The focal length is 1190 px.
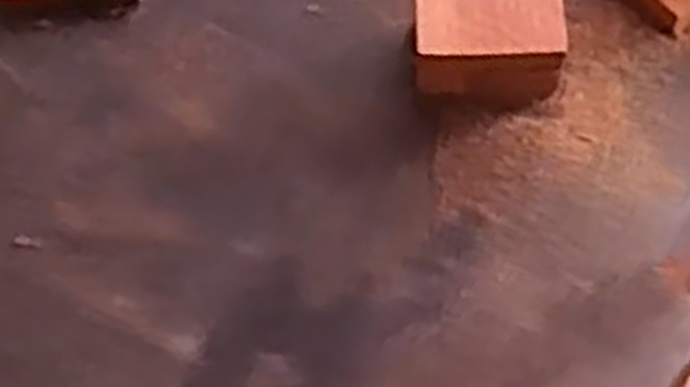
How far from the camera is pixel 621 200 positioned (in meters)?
0.435

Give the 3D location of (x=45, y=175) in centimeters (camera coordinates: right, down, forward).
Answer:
(-11.0, -0.7, 44.3)

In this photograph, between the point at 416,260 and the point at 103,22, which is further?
the point at 103,22

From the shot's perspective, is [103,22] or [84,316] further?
[103,22]

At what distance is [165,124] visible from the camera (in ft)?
1.480

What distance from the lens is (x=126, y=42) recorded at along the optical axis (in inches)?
18.49

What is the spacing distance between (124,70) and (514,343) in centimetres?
18.2

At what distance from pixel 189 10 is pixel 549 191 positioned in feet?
0.523

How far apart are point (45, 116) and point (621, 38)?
0.225 m

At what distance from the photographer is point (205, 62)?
46.5 centimetres

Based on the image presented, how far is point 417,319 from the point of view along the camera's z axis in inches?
16.39

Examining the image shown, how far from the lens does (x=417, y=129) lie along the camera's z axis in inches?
17.68

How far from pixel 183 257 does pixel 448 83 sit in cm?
12.1

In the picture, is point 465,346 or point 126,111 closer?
point 465,346

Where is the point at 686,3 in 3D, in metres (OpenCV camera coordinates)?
(0.135, -0.075, 0.466)

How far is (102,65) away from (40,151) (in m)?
0.043

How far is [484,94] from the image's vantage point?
0.457 m

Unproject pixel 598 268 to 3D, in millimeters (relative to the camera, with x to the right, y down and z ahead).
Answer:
(90, 27, 423)

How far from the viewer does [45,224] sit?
1.429 feet

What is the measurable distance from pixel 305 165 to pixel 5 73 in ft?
0.403

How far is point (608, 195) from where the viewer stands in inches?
17.17
